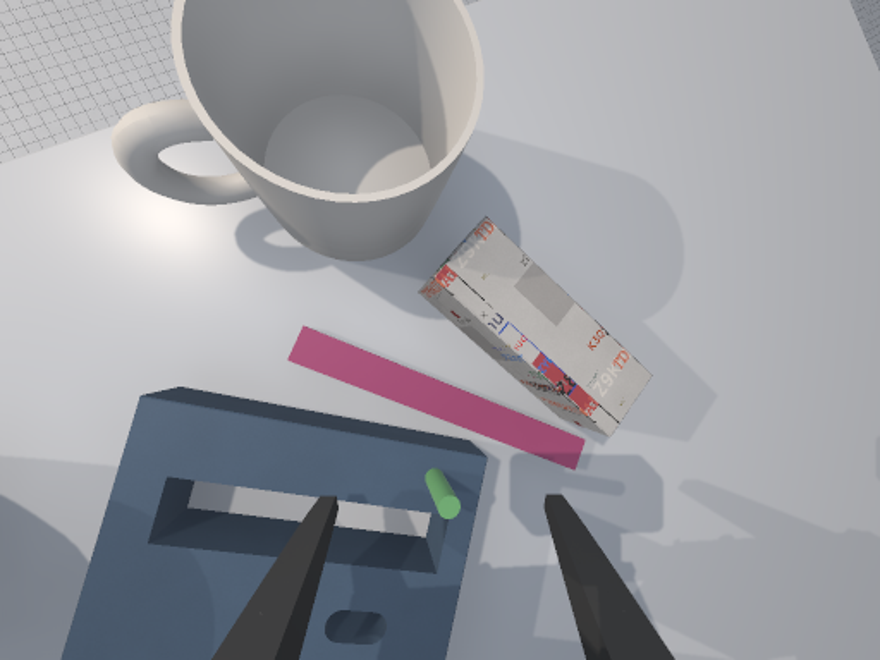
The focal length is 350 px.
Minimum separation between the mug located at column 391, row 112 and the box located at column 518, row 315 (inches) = 0.7 inches
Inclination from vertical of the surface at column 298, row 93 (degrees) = 2 deg
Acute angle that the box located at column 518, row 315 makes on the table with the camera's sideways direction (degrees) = 40 deg
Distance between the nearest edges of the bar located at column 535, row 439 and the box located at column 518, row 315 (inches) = 0.2 inches
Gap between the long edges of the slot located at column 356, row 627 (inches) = 0.5 inches
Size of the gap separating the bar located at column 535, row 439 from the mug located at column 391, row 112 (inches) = 1.3 inches
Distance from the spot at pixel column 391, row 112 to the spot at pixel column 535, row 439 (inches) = 6.7 inches
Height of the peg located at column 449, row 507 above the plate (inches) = 1.0 inches
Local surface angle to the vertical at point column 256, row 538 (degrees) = 0 deg
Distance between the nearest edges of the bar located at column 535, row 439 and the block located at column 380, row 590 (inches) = 0.2 inches
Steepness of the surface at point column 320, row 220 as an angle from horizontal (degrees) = 90 deg
